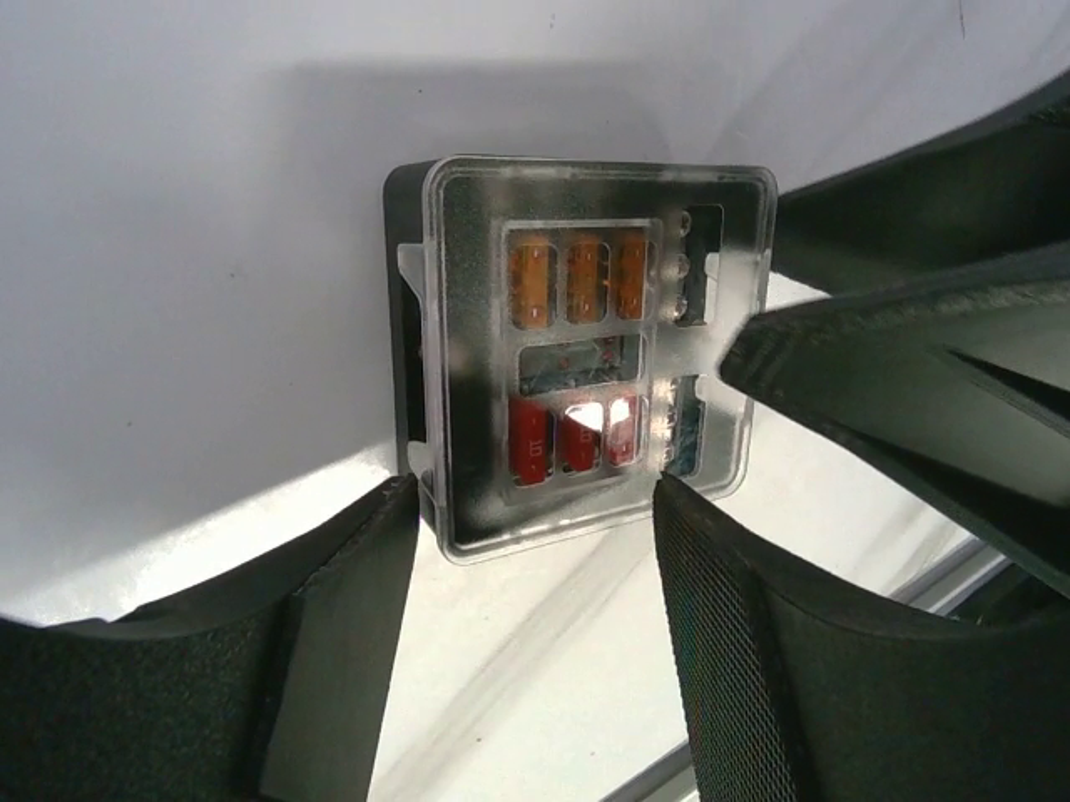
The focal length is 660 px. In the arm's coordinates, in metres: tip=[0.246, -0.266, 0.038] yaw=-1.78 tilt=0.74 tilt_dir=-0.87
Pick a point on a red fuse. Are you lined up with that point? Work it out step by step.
Red fuse: pixel (529, 421)
Going straight down, the gripper lands at: (519, 478)
Error right in the picture ≈ -0.003 m
Error up in the picture ≈ 0.018 m
Picture right, in the arm's axes = (cos(yaw), sin(yaw)) = (cos(-1.78), sin(-1.78)) = (-0.208, -0.978)
Picture up, in the arm's axes = (-sin(yaw), cos(yaw)) = (0.978, -0.208)
Move = error right × picture right + error up × picture up = -0.003 × (-0.208, -0.978) + 0.018 × (0.978, -0.208) = (0.018, -0.001) m
New position = tip + move = (0.246, -0.266) + (0.018, -0.001) = (0.264, -0.267) m
Distance to move = √(0.018² + (-0.001)²) = 0.018 m
Lined up (within 0.02 m)? 0.018 < 0.02, so yes
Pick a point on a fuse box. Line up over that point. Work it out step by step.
Fuse box: pixel (570, 296)
Going straight down, the gripper lands at: (519, 478)
Error right in the picture ≈ 0.007 m
Error up in the picture ≈ 0.042 m
Picture right, in the arm's axes = (cos(yaw), sin(yaw)) = (cos(-1.78), sin(-1.78)) = (-0.208, -0.978)
Picture up, in the arm's axes = (-sin(yaw), cos(yaw)) = (0.978, -0.208)
Move = error right × picture right + error up × picture up = 0.007 × (-0.208, -0.978) + 0.042 × (0.978, -0.208) = (0.040, -0.016) m
New position = tip + move = (0.246, -0.266) + (0.040, -0.016) = (0.286, -0.282) m
Distance to move = √(0.040² + (-0.016)²) = 0.043 m
Lined up before moving (within 0.02 m)? 0.043 ≥ 0.02, so no
